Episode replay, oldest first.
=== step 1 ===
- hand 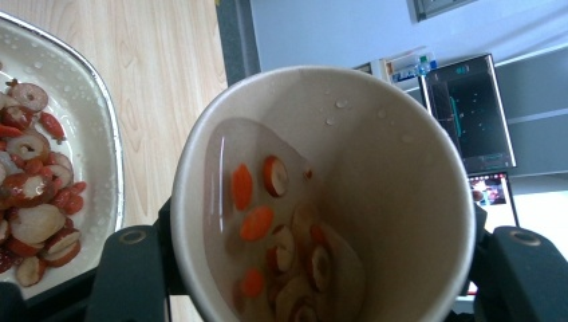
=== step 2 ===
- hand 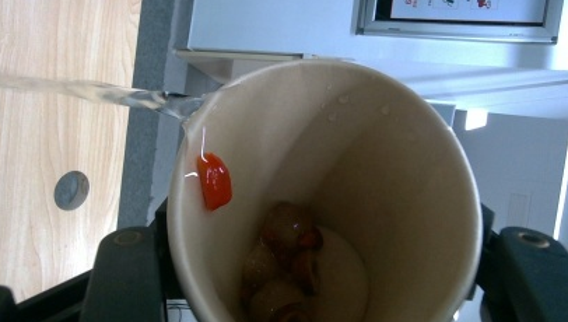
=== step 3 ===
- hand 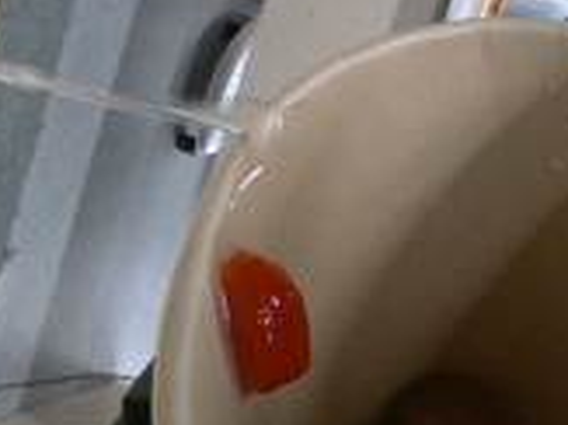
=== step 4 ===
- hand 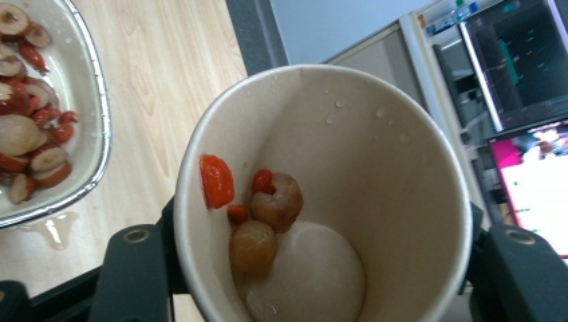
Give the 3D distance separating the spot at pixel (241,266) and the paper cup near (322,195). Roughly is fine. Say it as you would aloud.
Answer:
Six centimetres.
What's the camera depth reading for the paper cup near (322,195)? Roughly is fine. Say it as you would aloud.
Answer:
Fifteen centimetres.
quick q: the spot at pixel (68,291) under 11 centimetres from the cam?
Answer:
Yep.
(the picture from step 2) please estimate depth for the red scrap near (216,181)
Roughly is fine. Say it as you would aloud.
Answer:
Nine centimetres.
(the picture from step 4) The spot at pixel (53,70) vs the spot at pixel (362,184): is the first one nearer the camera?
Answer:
Nope.
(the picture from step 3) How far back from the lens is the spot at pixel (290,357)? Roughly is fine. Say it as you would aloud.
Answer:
Nine centimetres.
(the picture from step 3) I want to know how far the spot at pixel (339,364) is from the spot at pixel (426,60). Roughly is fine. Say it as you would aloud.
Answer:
Five centimetres.
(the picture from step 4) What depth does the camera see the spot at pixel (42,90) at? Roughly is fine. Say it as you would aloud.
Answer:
Fifteen centimetres.
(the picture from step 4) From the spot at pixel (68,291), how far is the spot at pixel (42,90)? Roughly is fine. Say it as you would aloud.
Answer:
Fourteen centimetres.
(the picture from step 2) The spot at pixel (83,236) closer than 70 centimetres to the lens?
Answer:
Yep.
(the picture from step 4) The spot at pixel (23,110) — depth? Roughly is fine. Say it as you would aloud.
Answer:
Fourteen centimetres.
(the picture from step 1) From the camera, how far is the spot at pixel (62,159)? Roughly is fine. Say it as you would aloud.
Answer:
Sixteen centimetres.
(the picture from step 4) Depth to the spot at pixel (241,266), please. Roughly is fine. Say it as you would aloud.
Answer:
Eleven centimetres.
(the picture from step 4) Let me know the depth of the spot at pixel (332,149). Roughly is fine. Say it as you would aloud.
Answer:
Thirteen centimetres.
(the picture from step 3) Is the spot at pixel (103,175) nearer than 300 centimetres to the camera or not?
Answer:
Yep.
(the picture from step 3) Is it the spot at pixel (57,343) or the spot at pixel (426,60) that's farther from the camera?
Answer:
The spot at pixel (57,343).
